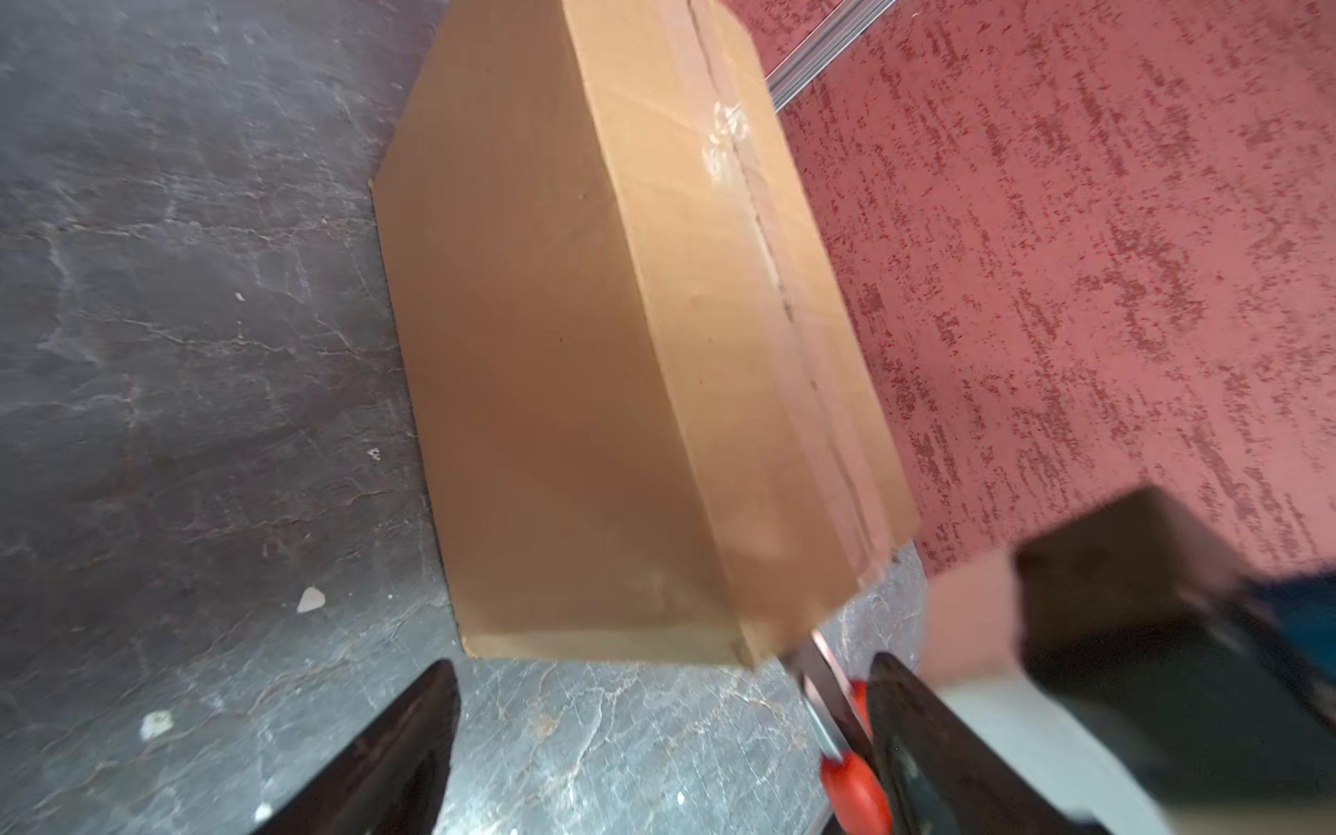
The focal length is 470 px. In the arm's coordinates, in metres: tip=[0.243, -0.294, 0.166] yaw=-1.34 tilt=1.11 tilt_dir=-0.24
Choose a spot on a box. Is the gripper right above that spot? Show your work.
Box: pixel (665, 479)
Going straight down, the gripper lands at: (409, 677)
Error right in the image ≈ 0.005 m
Error up in the image ≈ 0.041 m
Image right, in the arm's axes = (cos(yaw), sin(yaw)) = (cos(-1.34), sin(-1.34)) = (0.229, -0.973)
Image up, in the arm's axes = (-sin(yaw), cos(yaw)) = (0.973, 0.229)
Move = error right · image right + error up · image up = 0.005 · (0.229, -0.973) + 0.041 · (0.973, 0.229) = (0.041, 0.005) m
New position = tip + move = (0.243, -0.294) + (0.041, 0.005) = (0.284, -0.289) m
Distance to move = √(0.041² + 0.005²) = 0.041 m
Lined up (within 0.02 m)? 0.041 ≥ 0.02, so no
